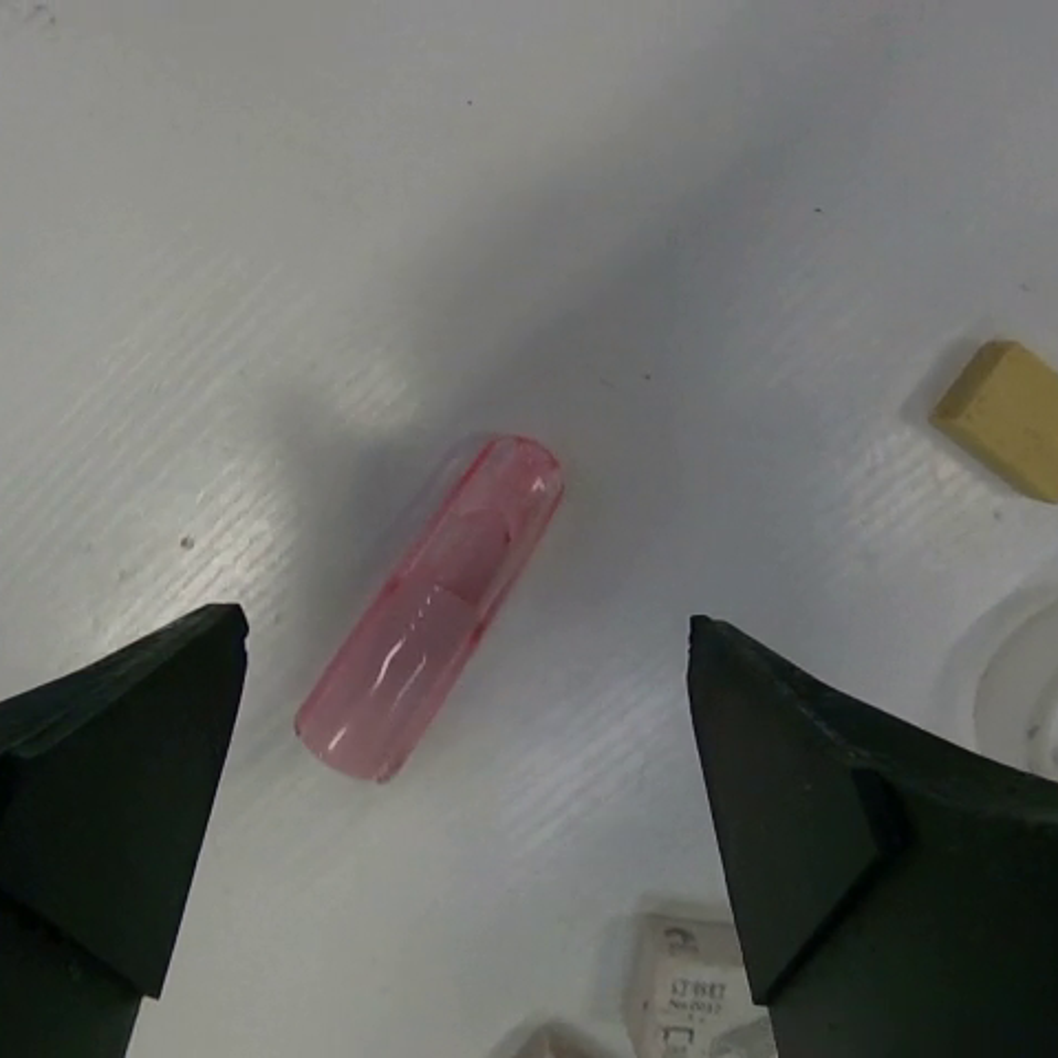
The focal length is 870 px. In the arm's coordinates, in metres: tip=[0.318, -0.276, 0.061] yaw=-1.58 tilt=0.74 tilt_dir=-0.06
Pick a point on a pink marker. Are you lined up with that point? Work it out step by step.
Pink marker: pixel (380, 693)
Where the gripper would land, going straight down: (460, 589)
Offset right in the image ≈ -0.018 m
Offset up in the image ≈ -0.023 m
Image right, in the arm's axes = (cos(yaw), sin(yaw)) = (cos(-1.58), sin(-1.58)) = (-0.009, -1.000)
Image up, in the arm's axes = (-sin(yaw), cos(yaw)) = (1.000, -0.009)
Move = offset right × image right + offset up × image up = -0.018 × (-0.009, -1.000) + (-0.023) × (1.000, -0.009) = (-0.023, 0.018) m
Goal = tip + move = (0.318, -0.276) + (-0.023, 0.018) = (0.295, -0.258) m
Length of the move = √((-0.023)² + 0.018²) = 0.029 m
Lined up (within 0.02 m)? 0.029 ≥ 0.02, so no
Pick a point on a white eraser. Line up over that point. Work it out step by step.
White eraser: pixel (688, 1008)
Where the gripper would land, going straight down: (460, 589)
Offset right in the image ≈ 0.055 m
Offset up in the image ≈ -0.102 m
Image right, in the arm's axes = (cos(yaw), sin(yaw)) = (cos(-1.58), sin(-1.58)) = (-0.009, -1.000)
Image up, in the arm's axes = (-sin(yaw), cos(yaw)) = (1.000, -0.009)
Move = offset right × image right + offset up × image up = 0.055 × (-0.009, -1.000) + (-0.102) × (1.000, -0.009) = (-0.102, -0.054) m
Goal = tip + move = (0.318, -0.276) + (-0.102, -0.054) = (0.216, -0.330) m
Length of the move = √((-0.102)² + (-0.054)²) = 0.115 m
Lined up before moving (within 0.02 m)? 0.115 ≥ 0.02, so no
